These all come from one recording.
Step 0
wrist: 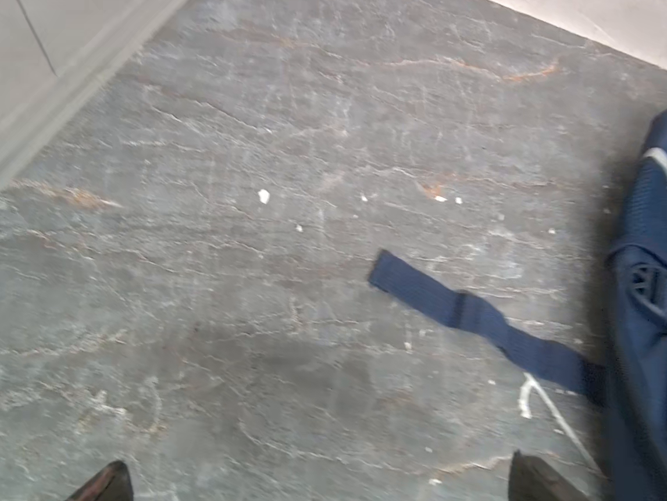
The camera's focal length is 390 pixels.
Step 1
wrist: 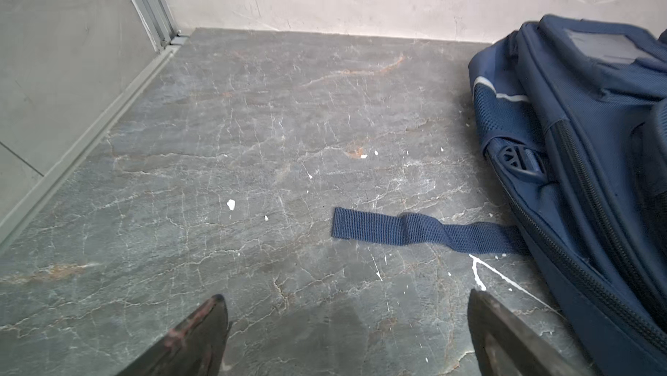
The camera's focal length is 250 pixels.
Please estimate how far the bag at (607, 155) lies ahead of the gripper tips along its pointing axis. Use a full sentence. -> The fingertips would draw even with the bag at (607, 155) after a forward move of 0.104 m.
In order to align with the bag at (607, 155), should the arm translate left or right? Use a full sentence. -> Compared with the jaws, the bag at (607, 155) is off to the right.
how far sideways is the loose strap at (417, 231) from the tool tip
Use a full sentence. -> The side offset from the fingertips to the loose strap at (417, 231) works out to 0.057 m right.
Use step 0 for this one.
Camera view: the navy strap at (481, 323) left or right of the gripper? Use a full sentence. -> In the photo, the navy strap at (481, 323) is found to the right of the gripper.
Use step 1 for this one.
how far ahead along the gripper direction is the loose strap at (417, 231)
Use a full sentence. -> Only counting the approach direction, the loose strap at (417, 231) is forward of the fingertip plane by 0.097 m.
